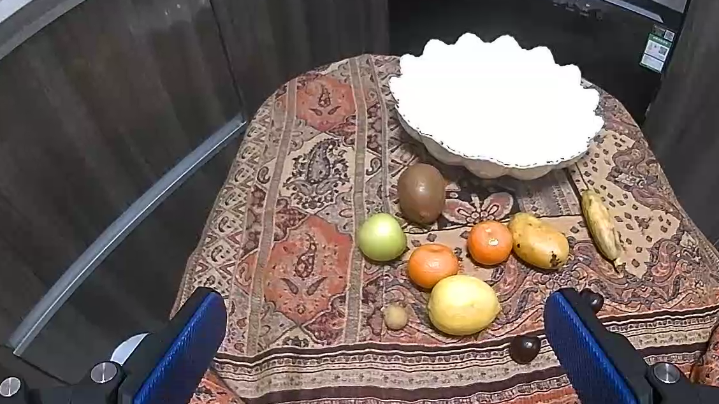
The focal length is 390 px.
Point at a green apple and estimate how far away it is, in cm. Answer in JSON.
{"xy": [382, 236], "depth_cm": 37.7}
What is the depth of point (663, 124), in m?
0.618
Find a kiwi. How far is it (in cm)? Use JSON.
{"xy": [422, 193], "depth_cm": 40.3}
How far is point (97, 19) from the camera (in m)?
0.359
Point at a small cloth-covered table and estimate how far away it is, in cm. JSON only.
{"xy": [301, 257], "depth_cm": 39.3}
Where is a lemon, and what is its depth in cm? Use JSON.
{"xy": [463, 304], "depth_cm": 31.4}
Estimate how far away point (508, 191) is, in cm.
45.9
